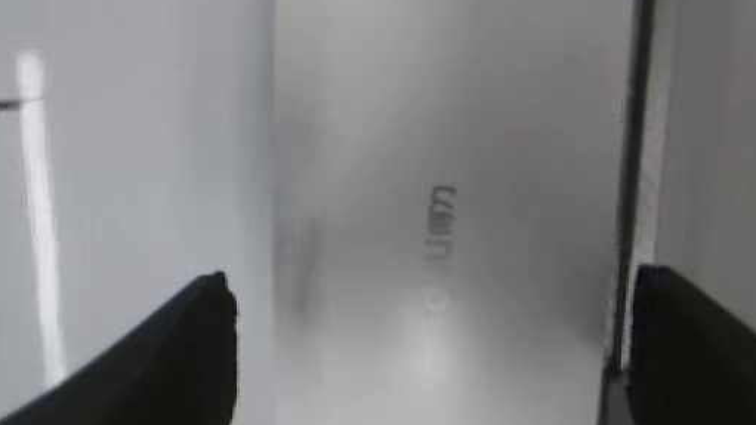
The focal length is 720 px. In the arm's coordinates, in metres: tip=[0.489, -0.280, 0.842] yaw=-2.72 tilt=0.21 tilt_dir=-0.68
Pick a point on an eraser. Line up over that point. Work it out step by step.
Eraser: at (457, 194)
Going straight down, the gripper lands at: (433, 297)
Error right in the picture ≈ 0.004 m
Error up in the picture ≈ 0.019 m
Picture right, in the arm's axes = (cos(yaw), sin(yaw)) = (cos(-2.72), sin(-2.72)) = (-0.912, -0.409)
Picture up, in the arm's axes = (-sin(yaw), cos(yaw)) = (0.409, -0.912)
Move = error right × picture right + error up × picture up = 0.004 × (-0.912, -0.409) + 0.019 × (0.409, -0.912) = (0.004, -0.019) m
Goal = tip + move = (0.489, -0.280) + (0.004, -0.019) = (0.493, -0.299) m
Length of the move = √(0.004² + (-0.019)²) = 0.019 m
Lined up already (within 0.02 m)? 0.019 < 0.02, so yes
